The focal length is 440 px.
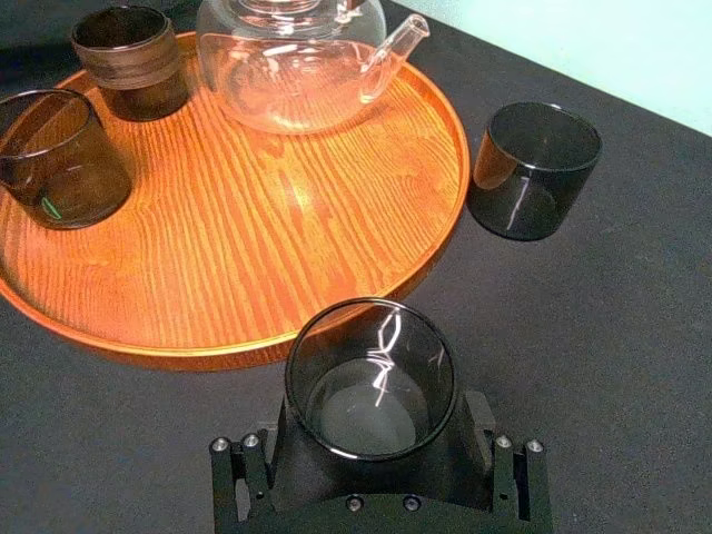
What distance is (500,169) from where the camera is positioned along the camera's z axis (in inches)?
9.85

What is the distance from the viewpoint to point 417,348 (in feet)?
0.646

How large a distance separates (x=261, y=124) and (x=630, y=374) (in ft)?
0.919

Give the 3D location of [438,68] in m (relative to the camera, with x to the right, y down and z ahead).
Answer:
(0.074, -0.191, 0.405)

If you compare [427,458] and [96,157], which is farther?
[96,157]

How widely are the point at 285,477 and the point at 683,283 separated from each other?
0.251 m

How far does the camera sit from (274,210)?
289 millimetres

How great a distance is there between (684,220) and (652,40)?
15.9cm

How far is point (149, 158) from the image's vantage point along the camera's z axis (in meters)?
0.321

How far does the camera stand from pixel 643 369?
0.226m

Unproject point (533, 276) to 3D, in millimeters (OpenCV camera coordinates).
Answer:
(105, 2, 263)

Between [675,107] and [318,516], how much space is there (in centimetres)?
41.4

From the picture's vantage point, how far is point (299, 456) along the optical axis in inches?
7.90

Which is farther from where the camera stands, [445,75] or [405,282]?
[445,75]

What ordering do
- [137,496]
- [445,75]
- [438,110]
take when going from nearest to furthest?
[137,496]
[438,110]
[445,75]

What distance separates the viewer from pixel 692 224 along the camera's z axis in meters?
0.287

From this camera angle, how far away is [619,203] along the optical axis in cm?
30.0

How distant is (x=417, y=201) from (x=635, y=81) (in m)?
0.239

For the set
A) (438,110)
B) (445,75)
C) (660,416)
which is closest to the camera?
(660,416)

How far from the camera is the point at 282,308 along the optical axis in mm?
244

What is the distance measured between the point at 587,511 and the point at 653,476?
3.7 centimetres

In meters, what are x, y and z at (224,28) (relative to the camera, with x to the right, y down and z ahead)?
(-0.091, -0.165, 0.292)

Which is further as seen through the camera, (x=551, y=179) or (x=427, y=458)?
(x=551, y=179)
